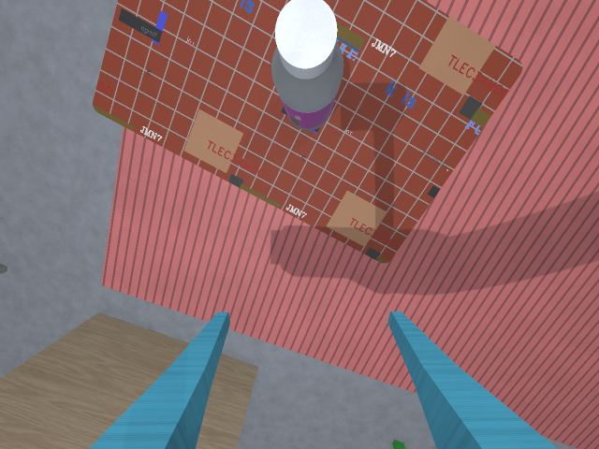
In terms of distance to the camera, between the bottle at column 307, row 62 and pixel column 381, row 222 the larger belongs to pixel column 381, row 222.
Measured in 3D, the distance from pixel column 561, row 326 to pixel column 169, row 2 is 56.5 cm.
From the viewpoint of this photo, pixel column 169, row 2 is 20.7 cm away.
